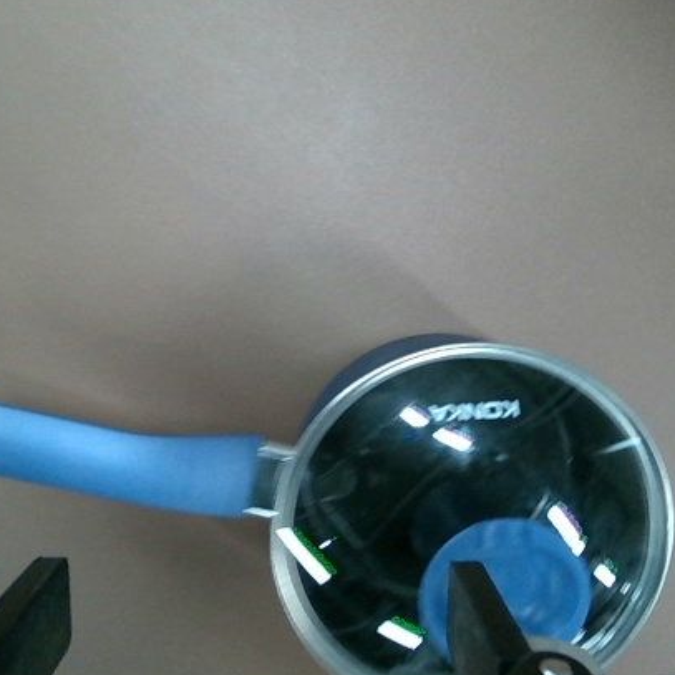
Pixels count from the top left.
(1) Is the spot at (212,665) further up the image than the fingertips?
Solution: no
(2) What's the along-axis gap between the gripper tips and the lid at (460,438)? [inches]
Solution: 4.1 in
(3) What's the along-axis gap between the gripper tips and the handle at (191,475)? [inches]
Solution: 4.2 in
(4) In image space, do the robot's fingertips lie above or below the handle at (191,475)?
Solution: below
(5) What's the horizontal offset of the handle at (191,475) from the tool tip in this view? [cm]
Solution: left by 3.7 cm
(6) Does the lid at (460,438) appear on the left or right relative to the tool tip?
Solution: right
